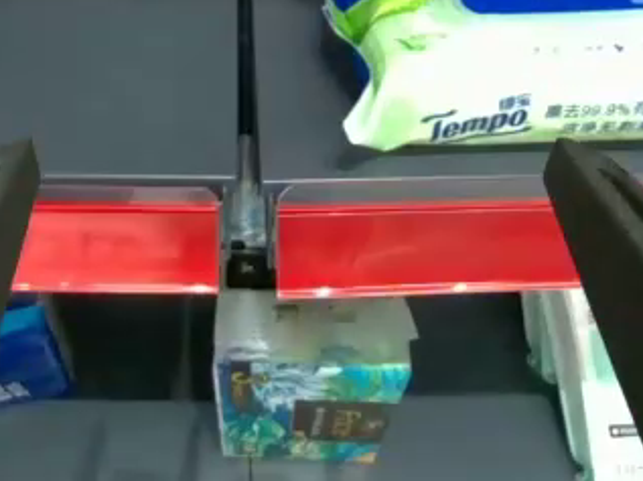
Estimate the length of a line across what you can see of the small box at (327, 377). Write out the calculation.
True span ≈ 13.9 cm
Endpoints: (213, 372), (407, 382)
Span in pixels = √((407 - 213)² + (382 - 372)²) = 194 px
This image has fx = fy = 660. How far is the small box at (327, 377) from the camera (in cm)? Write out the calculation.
Distance from the camera = focal length × true span / span in pixels = 660 × 13.9 / 194 = 47.3 cm
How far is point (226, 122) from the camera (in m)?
0.29
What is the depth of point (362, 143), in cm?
26.1
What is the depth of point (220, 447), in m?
0.62
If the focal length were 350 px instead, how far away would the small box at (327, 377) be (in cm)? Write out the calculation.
Distance from the camera = focal length × true span / span in pixels = 350 × 13.9 / 194 = 25.1 cm
